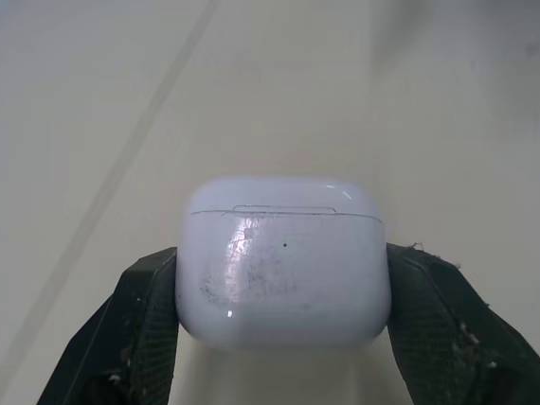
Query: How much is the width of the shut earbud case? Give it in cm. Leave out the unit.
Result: 4.8
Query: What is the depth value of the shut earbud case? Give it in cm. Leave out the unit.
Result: 7.7
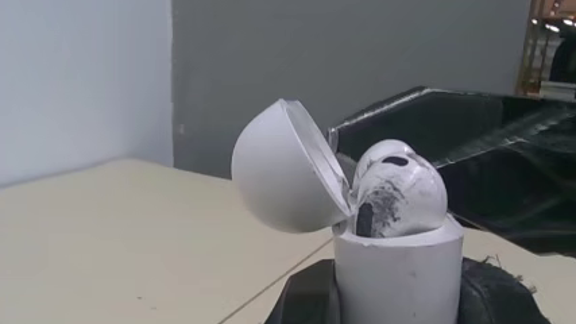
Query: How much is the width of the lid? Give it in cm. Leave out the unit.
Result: 1.6
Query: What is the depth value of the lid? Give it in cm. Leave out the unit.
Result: 7.7
